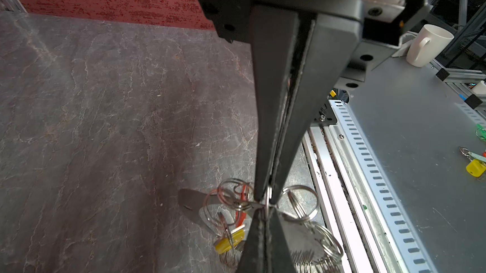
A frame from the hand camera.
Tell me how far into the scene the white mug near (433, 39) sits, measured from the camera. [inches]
It's 21.4 inches away.
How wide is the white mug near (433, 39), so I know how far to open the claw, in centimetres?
Close to 8.2 centimetres.
